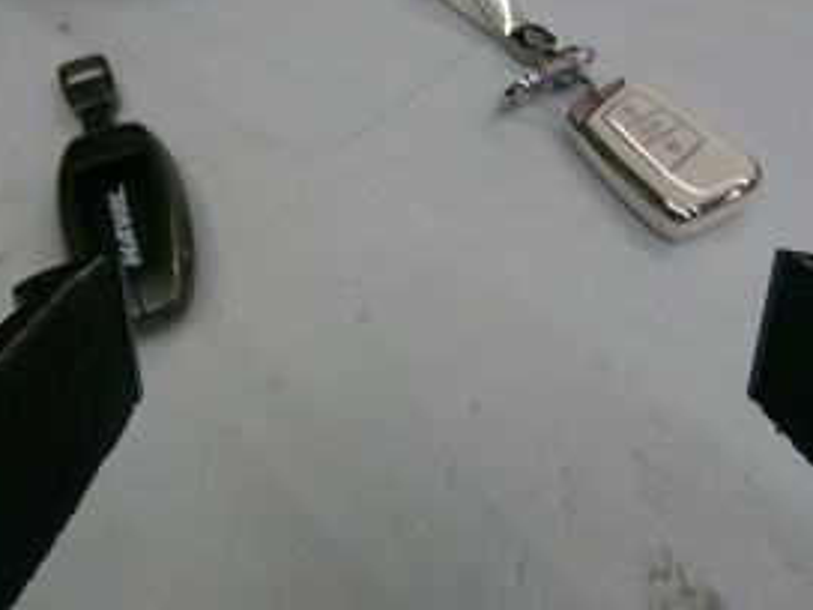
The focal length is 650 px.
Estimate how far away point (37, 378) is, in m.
0.070
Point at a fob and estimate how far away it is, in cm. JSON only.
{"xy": [121, 192], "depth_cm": 21.4}
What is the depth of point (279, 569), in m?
0.149
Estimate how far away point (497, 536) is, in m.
0.151
